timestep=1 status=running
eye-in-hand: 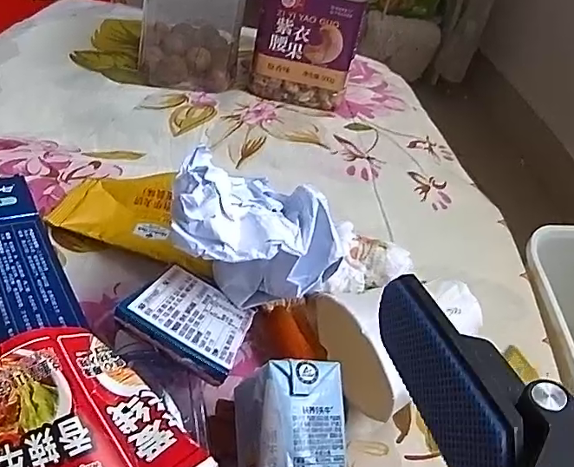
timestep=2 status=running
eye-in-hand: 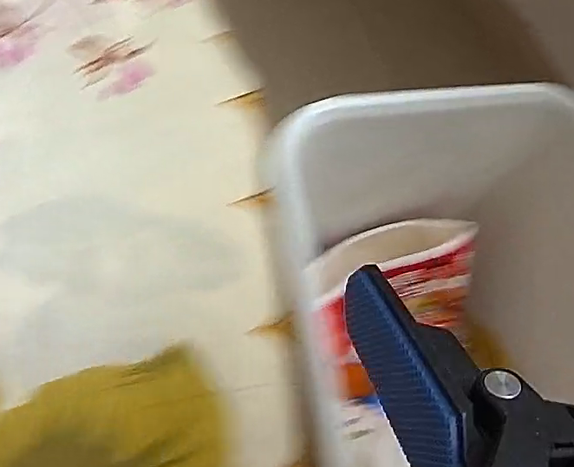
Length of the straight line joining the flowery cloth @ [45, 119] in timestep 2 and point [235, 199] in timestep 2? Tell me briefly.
From the flowery cloth @ [45, 119] in timestep 2 to point [235, 199] in timestep 2 it is 10.6cm.
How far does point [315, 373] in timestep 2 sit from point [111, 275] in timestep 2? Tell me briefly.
Taking depth into account, point [111, 275] in timestep 2 and point [315, 373] in timestep 2 are 9.4cm apart.
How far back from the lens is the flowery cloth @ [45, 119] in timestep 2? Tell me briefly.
The flowery cloth @ [45, 119] in timestep 2 has a depth from the camera of 24.5cm.
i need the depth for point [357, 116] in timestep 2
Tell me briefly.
Seen from the camera, point [357, 116] in timestep 2 lies at a depth of 27.6cm.
